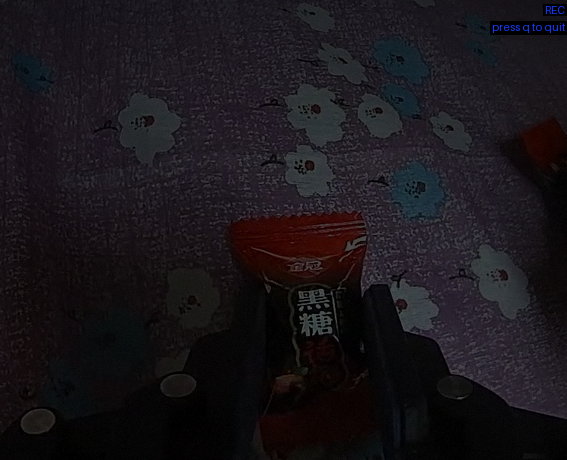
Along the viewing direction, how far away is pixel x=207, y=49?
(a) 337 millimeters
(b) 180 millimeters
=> b
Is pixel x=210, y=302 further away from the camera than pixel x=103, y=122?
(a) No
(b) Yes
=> a
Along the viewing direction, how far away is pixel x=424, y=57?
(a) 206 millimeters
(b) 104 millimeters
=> a
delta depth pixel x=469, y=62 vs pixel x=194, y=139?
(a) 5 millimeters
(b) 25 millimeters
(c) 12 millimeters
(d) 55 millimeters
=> d
